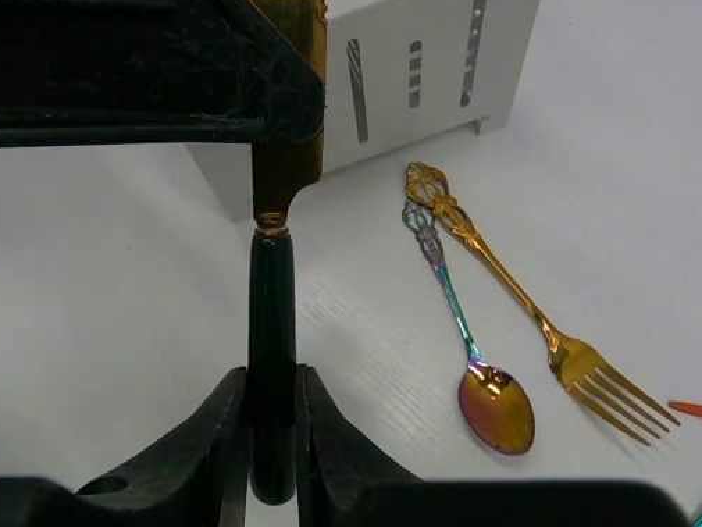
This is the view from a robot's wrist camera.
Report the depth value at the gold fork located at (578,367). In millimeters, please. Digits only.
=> 291
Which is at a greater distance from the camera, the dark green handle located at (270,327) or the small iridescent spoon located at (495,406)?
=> small iridescent spoon
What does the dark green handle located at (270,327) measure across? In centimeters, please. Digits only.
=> 1.1
